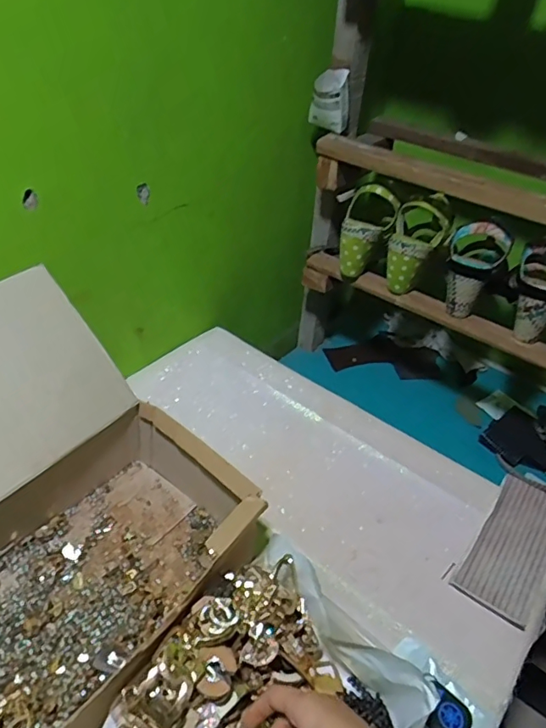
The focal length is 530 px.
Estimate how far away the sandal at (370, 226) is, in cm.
85.1
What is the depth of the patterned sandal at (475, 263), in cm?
78.5
